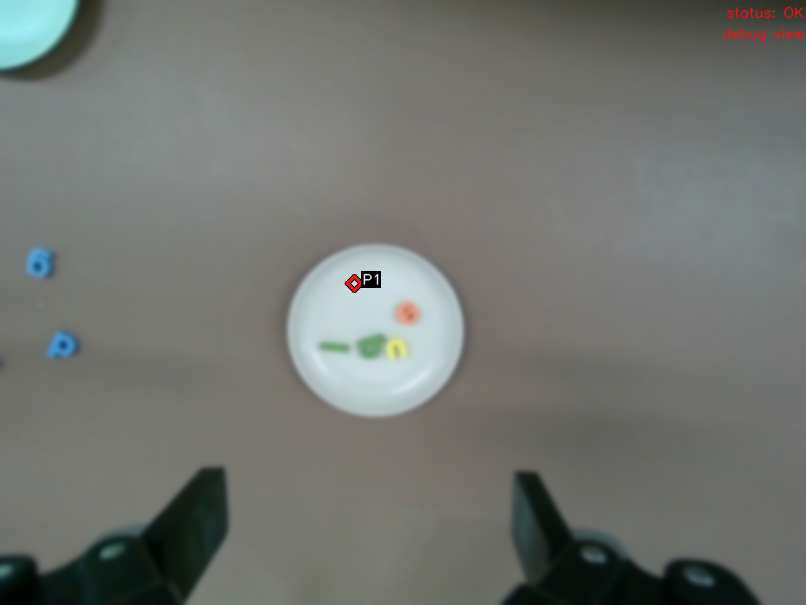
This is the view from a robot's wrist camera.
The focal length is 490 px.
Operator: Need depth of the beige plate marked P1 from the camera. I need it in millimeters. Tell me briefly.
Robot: The camera is 564 millimetres from the beige plate marked P1.
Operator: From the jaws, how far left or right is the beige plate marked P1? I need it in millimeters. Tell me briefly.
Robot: Roughly 45 millimetres left for the beige plate marked P1.
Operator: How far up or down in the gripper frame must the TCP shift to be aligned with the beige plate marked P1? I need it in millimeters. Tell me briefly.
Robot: It's 36 millimetres up.
